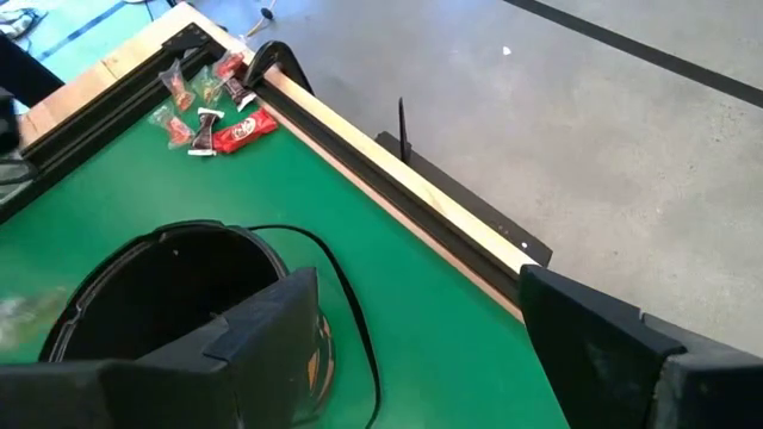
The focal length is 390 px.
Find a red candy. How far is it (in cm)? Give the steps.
Position in the image: (240, 135)
Edge pixels: (213, 148), (271, 116)
Apparent span = sqrt((271 - 213)^2 + (148 - 116)^2) = 66 px
True span ≈ 8.0 cm
Distance = focal length * true span / apparent span = 390 * 8.0 / 66 = 47.3 cm
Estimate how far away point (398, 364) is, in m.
0.336
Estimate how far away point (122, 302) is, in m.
0.288
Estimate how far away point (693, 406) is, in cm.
5.4
